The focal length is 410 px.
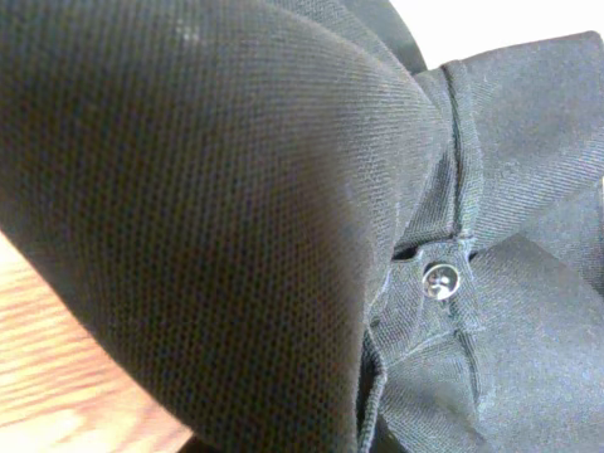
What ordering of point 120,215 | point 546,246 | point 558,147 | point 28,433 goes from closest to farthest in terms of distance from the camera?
point 120,215
point 28,433
point 558,147
point 546,246

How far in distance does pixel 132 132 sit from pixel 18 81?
0.060 feet

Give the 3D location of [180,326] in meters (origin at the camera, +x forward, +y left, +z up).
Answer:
(0.068, 0.020, -0.017)

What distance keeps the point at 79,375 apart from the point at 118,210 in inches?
5.69

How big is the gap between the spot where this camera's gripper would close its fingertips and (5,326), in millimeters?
145

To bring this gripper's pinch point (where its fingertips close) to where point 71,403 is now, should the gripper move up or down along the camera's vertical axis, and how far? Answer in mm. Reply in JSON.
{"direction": "down", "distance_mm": 44}

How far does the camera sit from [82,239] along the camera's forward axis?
0.227ft

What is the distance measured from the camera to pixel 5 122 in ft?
0.211

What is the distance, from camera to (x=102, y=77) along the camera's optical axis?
6.5 centimetres

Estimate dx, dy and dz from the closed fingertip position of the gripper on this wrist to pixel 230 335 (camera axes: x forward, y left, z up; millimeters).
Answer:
(-27, 10, 16)

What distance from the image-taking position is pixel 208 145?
0.231 feet

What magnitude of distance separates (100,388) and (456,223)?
0.173m

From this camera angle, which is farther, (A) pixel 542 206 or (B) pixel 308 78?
(A) pixel 542 206

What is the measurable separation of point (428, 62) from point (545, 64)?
5.7 centimetres

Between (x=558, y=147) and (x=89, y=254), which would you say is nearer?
(x=89, y=254)

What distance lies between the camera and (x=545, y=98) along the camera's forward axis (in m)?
0.197

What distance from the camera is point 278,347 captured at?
0.069m

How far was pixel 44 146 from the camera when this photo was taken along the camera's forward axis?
65 mm

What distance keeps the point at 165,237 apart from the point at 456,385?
176 mm

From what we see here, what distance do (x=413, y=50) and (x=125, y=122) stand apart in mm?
166

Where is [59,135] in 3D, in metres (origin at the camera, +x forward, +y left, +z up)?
(0.065, 0.039, 0.015)

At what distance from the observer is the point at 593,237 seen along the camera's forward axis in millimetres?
235

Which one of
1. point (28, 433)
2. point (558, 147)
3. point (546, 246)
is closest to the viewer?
point (28, 433)

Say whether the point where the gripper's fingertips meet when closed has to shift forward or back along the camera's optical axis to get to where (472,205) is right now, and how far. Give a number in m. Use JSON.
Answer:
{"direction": "forward", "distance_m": 0.085}

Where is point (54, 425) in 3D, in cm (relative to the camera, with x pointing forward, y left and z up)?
(17.6, 10.8, -8.7)

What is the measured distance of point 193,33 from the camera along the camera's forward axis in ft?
0.234

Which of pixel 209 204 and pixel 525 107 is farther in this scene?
pixel 525 107
